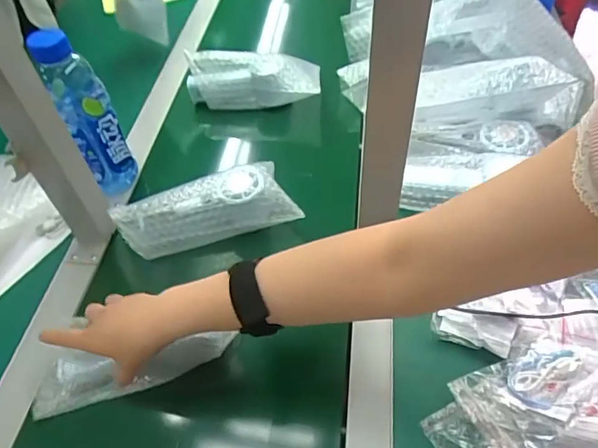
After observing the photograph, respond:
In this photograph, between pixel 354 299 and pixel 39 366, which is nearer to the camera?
pixel 354 299

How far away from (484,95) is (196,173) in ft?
2.453

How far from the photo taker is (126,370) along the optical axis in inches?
17.15

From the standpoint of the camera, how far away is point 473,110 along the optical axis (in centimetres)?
58.3

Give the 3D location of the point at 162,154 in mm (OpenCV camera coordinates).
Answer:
(-309, -158, 1086)

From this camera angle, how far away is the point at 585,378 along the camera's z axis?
0.425 meters

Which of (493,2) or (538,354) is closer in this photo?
(538,354)

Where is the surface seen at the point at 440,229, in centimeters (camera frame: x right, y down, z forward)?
(8.4, 0.3, 28.4)

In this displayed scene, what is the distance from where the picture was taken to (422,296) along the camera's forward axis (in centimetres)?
32.6

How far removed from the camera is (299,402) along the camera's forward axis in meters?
0.544

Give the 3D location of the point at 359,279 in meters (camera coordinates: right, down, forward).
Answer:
(0.044, 0.040, 0.344)

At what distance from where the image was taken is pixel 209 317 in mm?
398

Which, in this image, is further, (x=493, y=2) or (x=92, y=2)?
(x=92, y=2)

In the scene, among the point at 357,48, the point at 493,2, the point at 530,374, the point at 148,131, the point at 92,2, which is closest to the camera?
the point at 530,374

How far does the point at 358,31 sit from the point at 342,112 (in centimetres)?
12.3

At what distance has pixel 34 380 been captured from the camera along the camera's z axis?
51.7 centimetres

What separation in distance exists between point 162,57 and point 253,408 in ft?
1.956

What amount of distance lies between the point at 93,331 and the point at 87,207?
16.5 centimetres

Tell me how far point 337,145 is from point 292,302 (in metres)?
0.457

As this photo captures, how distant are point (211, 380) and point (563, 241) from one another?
1.302ft

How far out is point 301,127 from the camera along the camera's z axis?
76.7cm

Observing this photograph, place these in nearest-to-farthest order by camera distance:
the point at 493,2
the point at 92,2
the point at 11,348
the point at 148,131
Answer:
the point at 11,348
the point at 493,2
the point at 148,131
the point at 92,2

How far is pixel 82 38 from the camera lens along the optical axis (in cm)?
94.2
